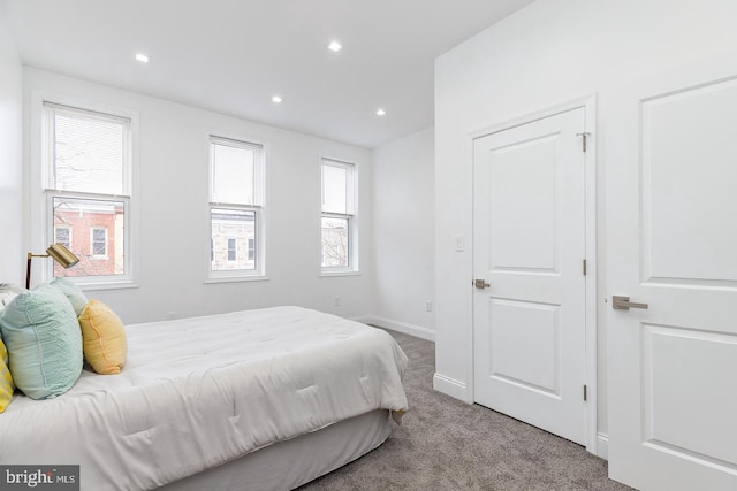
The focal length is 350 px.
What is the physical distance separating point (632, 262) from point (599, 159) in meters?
0.64

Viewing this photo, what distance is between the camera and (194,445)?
4.50 feet

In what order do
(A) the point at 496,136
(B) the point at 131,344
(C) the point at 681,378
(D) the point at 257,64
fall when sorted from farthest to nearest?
(D) the point at 257,64, (A) the point at 496,136, (B) the point at 131,344, (C) the point at 681,378

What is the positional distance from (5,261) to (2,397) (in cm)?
160

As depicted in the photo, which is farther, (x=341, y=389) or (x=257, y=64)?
(x=257, y=64)

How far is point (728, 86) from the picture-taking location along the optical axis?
4.97 feet

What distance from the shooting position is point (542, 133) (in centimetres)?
226

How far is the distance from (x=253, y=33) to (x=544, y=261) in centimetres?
266

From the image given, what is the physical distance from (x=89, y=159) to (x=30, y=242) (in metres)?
0.92

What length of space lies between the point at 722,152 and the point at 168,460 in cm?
263

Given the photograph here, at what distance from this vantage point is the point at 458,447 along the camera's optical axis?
2.05 meters

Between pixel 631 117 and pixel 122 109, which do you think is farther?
pixel 122 109

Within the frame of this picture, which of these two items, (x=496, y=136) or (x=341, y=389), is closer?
(x=341, y=389)

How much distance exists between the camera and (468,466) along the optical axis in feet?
6.18

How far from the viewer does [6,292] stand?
1.79 metres

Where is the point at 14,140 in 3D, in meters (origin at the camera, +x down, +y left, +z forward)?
(-0.78, 2.65, 2.61)

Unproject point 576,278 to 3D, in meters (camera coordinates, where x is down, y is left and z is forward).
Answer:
(0.20, -1.26, 2.10)

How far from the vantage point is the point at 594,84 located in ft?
6.66

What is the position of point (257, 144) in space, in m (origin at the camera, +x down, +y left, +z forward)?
(-1.29, 1.42, 4.44)

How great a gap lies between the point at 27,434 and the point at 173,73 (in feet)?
10.1

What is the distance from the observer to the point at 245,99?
373 centimetres

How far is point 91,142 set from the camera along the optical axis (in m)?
3.43

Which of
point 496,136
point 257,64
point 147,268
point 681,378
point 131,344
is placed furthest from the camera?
point 147,268
